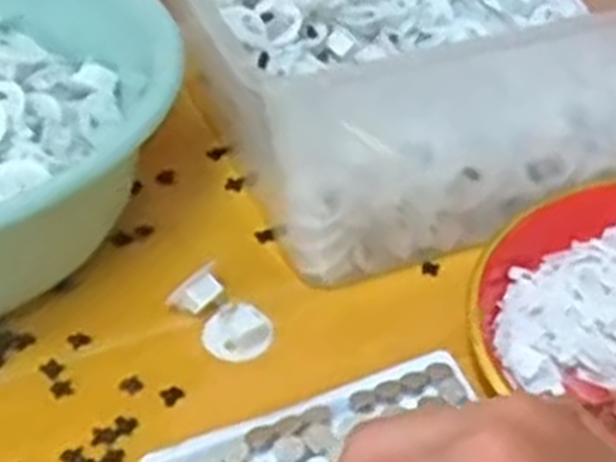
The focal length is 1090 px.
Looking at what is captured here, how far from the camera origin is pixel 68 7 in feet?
2.146

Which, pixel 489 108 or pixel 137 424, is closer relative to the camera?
pixel 137 424

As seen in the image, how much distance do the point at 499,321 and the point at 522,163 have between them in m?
0.093

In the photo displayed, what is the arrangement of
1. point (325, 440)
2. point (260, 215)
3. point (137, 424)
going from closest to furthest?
point (325, 440), point (137, 424), point (260, 215)

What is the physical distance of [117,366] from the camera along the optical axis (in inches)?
21.17

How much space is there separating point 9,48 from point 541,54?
0.991 ft

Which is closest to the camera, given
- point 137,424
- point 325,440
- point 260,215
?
point 325,440

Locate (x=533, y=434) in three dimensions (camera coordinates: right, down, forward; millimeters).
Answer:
(63, 57, 302)

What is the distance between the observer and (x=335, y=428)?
0.435 meters

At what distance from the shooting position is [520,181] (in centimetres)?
57.1

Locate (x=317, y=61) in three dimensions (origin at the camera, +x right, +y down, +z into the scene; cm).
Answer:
(0.6, -10.0, 64.9)

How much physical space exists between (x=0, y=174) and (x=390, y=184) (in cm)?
19.9

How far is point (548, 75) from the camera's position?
2.047ft

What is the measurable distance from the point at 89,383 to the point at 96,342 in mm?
25

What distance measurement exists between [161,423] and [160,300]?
78 millimetres

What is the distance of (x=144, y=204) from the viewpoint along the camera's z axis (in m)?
0.635

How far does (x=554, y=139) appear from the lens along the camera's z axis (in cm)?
57.1

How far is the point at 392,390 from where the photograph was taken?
45.0 centimetres

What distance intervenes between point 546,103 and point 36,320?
29.9cm

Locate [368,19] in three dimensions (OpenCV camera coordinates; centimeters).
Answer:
(3.8, -13.4, 68.8)

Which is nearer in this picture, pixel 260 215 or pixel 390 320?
pixel 390 320

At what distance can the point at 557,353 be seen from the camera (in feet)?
1.668
